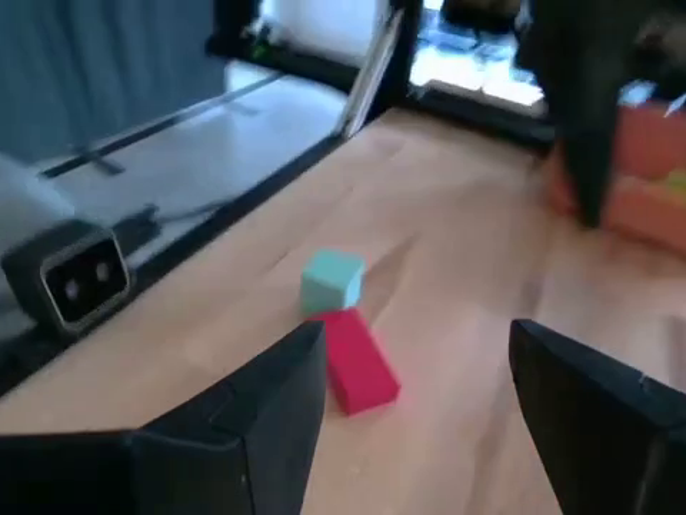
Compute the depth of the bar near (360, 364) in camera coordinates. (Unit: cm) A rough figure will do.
approximately 25 centimetres

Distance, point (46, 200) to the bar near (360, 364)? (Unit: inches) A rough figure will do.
approximately 19 inches

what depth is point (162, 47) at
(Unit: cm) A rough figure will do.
approximately 222 centimetres

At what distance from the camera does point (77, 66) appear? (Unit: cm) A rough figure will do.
approximately 189 centimetres

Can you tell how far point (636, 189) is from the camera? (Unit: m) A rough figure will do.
approximately 0.37 metres

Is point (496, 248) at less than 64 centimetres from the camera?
yes

